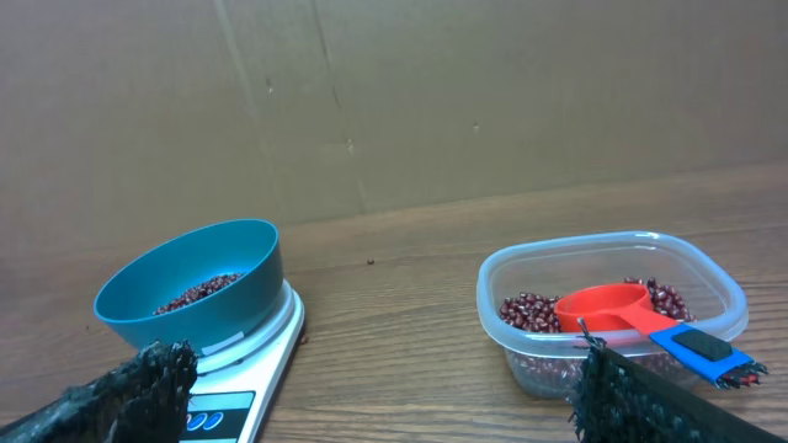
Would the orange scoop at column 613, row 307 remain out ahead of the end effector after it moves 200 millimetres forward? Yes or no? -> no
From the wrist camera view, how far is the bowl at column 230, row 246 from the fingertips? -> The fingertips are 0.401 metres from the bowl at column 230, row 246.
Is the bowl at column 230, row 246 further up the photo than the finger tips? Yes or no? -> Yes.
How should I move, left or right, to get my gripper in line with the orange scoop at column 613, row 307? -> Right!
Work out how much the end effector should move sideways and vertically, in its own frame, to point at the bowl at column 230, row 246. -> To center the bowl at column 230, row 246 on the tool axis, the gripper moves 0.184 metres left and 0.145 metres down.
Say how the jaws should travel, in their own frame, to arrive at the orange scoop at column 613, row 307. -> In the end effector's own frame, reaching the orange scoop at column 613, row 307 takes a move of 0.153 metres right, 0.098 metres down and 0.154 metres forward.
